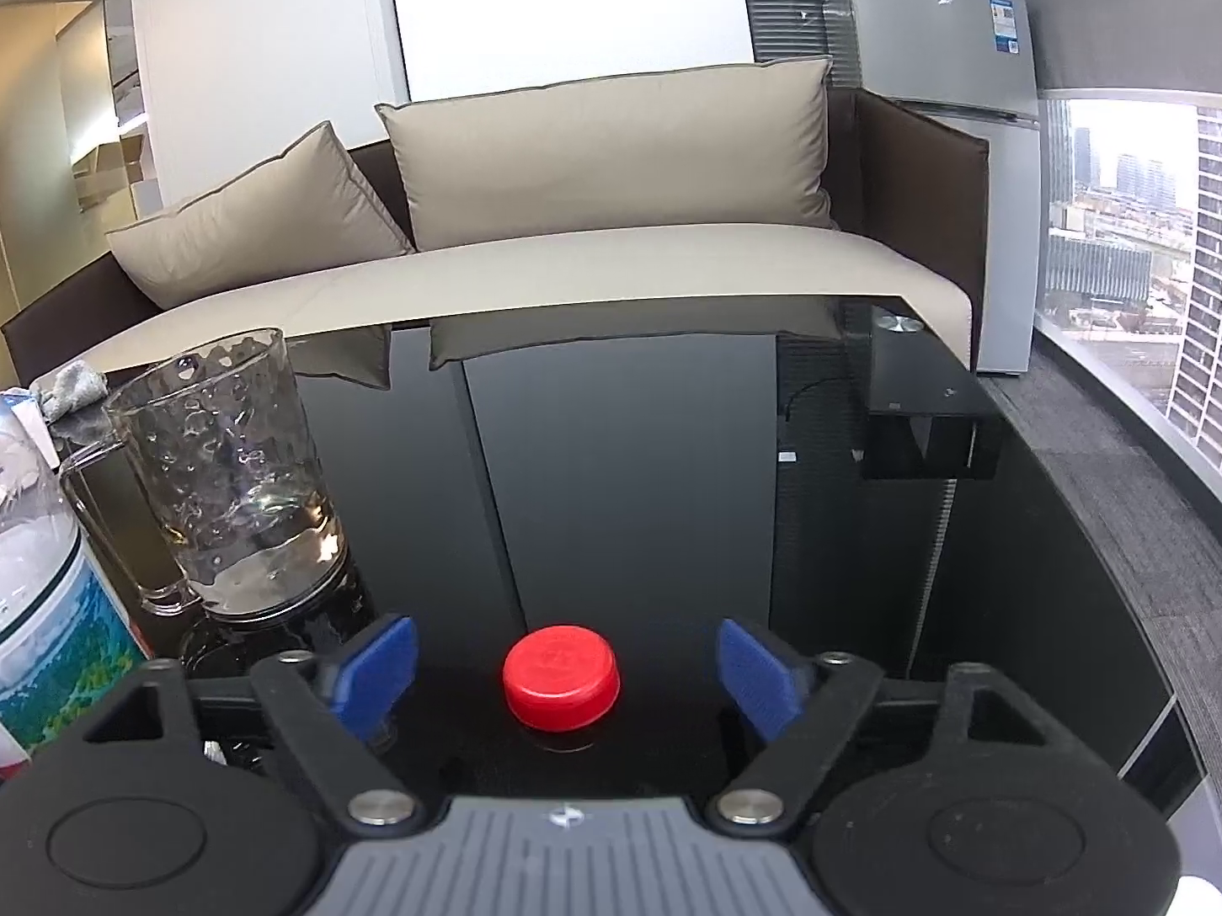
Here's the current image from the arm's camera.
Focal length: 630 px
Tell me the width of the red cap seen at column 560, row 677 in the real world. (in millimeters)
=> 35 mm
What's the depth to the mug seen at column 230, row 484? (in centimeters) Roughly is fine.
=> 20 cm
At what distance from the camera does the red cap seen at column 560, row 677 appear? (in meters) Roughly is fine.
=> 0.18 m
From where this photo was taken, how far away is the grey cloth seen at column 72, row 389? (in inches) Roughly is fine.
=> 25 in
